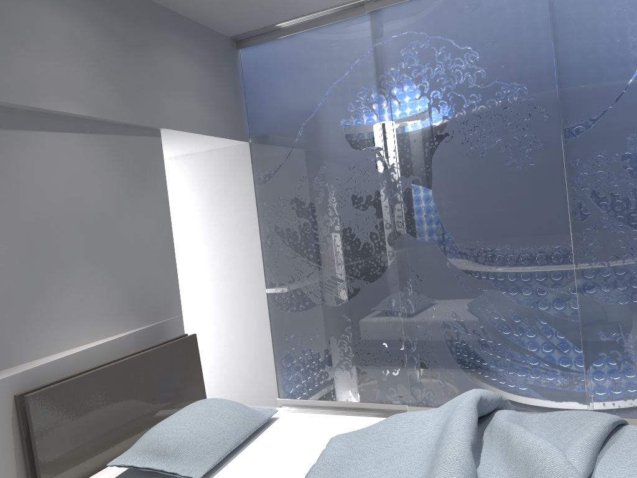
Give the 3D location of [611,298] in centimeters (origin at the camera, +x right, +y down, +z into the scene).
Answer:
(164, 33, 309)

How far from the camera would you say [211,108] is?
369 centimetres

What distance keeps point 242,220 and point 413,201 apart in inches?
53.1

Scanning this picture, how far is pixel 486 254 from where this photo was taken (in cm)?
338

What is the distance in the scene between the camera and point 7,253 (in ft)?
7.60

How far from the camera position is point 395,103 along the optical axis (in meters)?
3.56

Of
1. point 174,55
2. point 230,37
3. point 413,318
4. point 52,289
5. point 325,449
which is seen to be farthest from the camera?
point 230,37

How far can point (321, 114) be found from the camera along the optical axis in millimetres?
3809

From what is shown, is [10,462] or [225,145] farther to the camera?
[225,145]

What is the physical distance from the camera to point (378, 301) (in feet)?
12.3

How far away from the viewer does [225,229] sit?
4255 millimetres

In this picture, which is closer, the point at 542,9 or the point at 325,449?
the point at 325,449

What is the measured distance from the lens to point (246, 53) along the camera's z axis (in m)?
4.03

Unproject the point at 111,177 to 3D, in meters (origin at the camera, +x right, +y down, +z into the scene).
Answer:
(-1.08, -0.32, 2.87)

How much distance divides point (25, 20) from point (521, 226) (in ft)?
9.14

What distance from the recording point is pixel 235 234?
4.22 meters

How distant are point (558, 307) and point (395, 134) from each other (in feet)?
4.75

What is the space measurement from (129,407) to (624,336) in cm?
264

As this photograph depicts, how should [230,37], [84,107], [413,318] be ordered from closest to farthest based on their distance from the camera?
[84,107]
[413,318]
[230,37]

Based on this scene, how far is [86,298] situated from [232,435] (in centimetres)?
98

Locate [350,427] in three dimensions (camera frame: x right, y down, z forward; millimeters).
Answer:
(144, 848, 2478)

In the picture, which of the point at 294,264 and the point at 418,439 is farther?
the point at 294,264

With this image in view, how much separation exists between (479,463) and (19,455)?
1740mm
